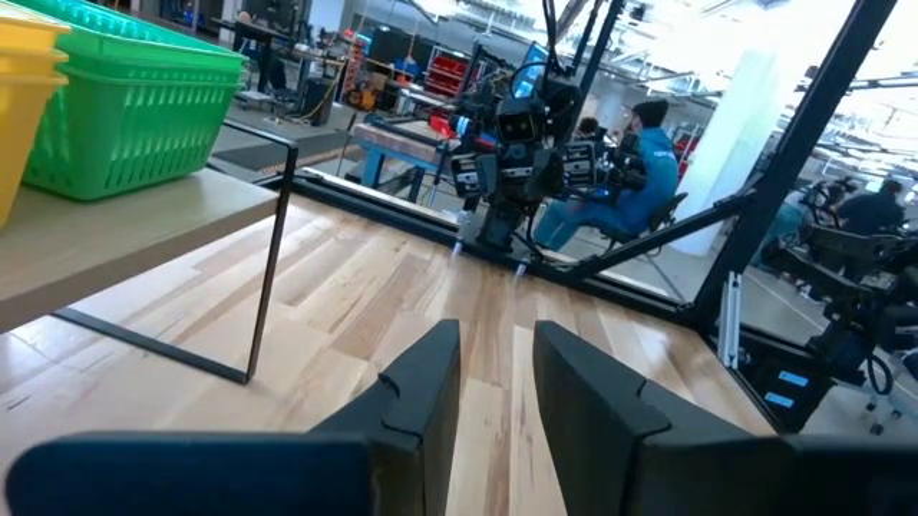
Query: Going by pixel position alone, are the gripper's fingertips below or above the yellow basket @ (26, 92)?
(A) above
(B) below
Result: (B)
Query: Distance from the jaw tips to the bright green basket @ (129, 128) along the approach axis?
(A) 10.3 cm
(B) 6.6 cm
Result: (A)
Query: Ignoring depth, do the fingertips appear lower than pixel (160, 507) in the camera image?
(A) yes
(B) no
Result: (B)
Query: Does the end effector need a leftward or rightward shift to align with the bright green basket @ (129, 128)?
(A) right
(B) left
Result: (B)
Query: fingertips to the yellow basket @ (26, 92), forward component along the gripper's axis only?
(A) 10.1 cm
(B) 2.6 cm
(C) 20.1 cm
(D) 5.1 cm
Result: (D)
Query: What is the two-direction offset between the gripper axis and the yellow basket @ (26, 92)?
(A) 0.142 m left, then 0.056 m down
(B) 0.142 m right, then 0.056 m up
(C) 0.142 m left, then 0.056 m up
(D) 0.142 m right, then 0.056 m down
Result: (C)
